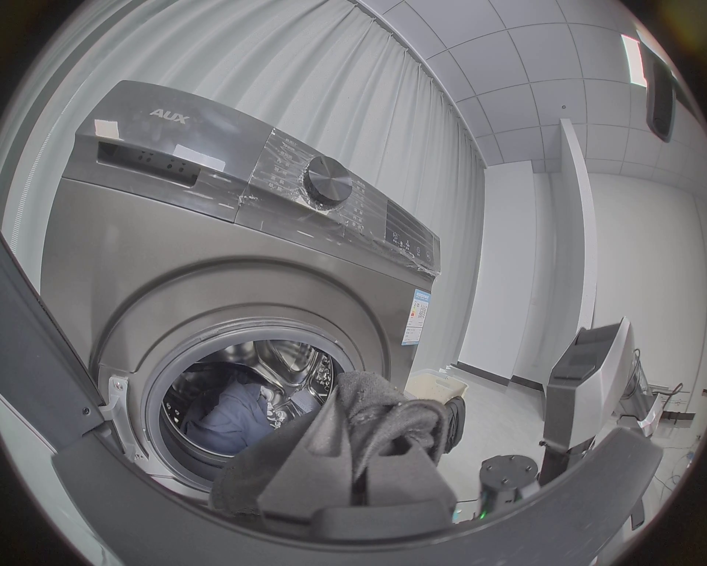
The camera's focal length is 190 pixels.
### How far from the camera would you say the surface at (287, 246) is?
around 198 mm

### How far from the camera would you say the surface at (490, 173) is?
around 2187 mm

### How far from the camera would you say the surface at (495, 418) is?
around 1007 mm

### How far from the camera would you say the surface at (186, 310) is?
around 152 mm

